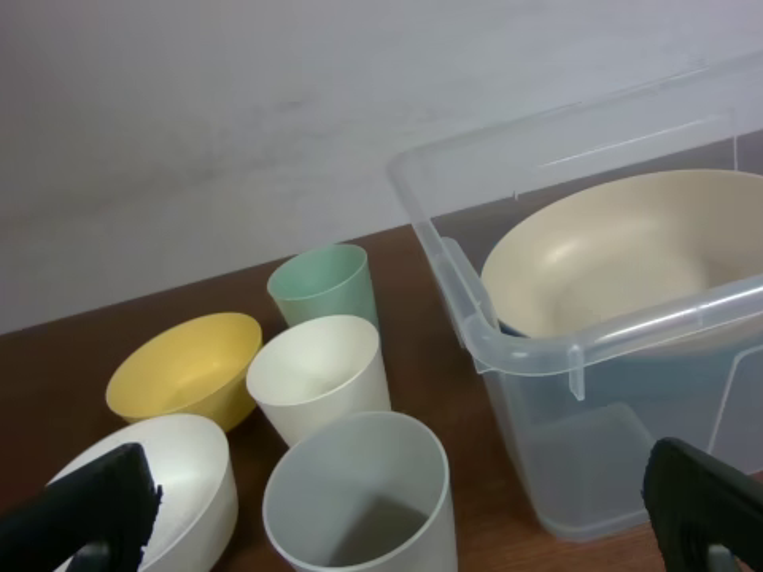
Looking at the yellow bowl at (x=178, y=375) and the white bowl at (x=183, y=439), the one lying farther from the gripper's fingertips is the yellow bowl.
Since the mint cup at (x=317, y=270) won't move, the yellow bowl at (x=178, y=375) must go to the right in the image to meet it.
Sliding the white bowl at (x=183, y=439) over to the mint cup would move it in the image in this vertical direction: up.
